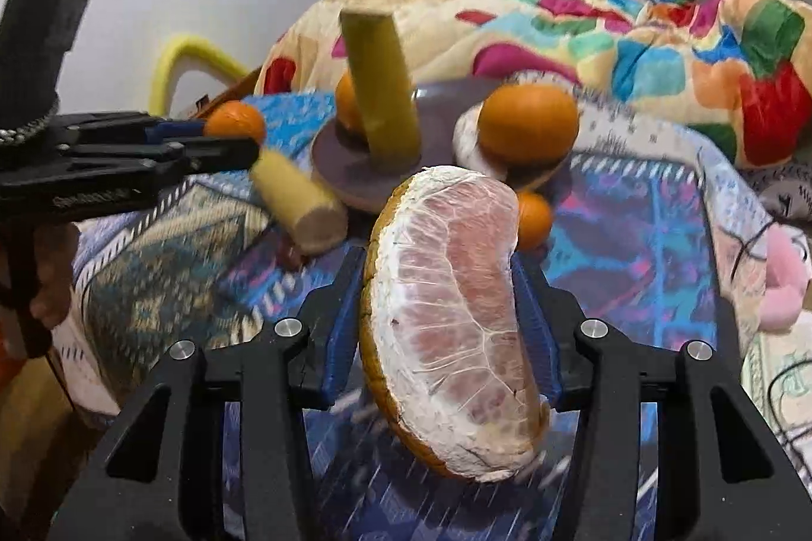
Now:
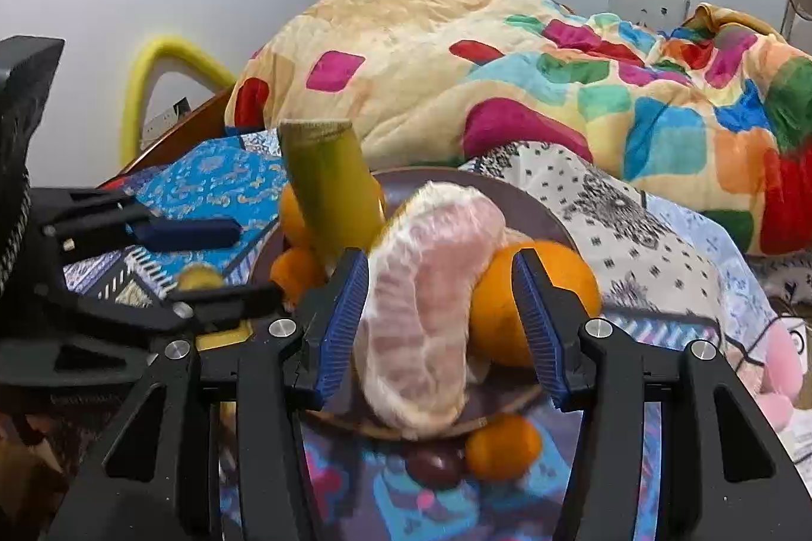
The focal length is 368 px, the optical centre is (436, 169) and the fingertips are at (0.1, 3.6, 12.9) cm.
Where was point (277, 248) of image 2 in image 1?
[328, 134]
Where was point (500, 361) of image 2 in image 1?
[514, 162]
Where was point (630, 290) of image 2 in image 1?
[612, 143]
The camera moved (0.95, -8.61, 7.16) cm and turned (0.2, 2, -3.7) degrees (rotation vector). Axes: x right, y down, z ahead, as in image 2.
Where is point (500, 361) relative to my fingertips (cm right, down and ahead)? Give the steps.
Same point in image 1: (514, 162)
Lens distortion: too large to triangulate
Depth: about 14.4 cm
Right of the camera: about 2.8 cm
Down from the camera: about 8.4 cm
From the fingertips = (right, down, depth) - fingertips = (2.8, 8.4, 14.4) - (0.1, 3.6, 12.9) = (2.7, 4.8, 1.5) cm
If I closed now, would that point be between the fingertips? no
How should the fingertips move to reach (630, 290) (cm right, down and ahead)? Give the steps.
Same point in image 1: (612, 143)
Lens distortion: too large to triangulate
Depth: about 19.5 cm
Right of the camera: about 11.9 cm
Down from the camera: about 7.4 cm
From the fingertips = (right, down, depth) - fingertips = (11.9, 7.4, 19.5) - (0.1, 3.6, 12.9) = (11.8, 3.8, 6.6) cm
If I closed now, would that point be between the fingertips? no
